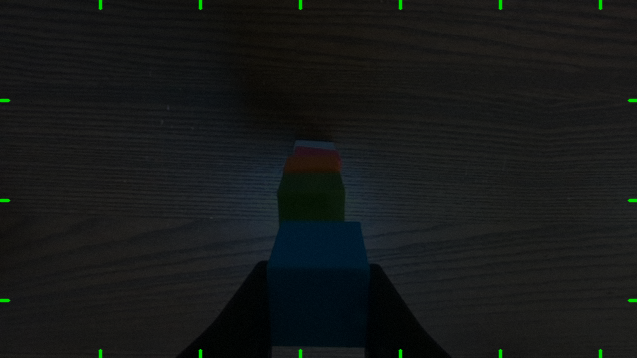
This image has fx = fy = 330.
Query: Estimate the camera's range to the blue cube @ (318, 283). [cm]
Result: Maybe 8.0 cm.
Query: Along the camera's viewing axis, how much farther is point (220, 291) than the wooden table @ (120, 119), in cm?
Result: 4.0 cm, approximately.
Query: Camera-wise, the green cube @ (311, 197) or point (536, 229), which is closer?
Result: The green cube @ (311, 197) is closer.
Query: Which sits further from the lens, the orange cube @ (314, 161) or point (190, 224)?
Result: Point (190, 224) lies farther out.
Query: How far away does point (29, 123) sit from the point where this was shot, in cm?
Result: Around 21.6 cm.
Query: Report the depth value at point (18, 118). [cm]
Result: Looks like 21.5 cm.
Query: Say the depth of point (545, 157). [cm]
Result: About 22.7 cm.
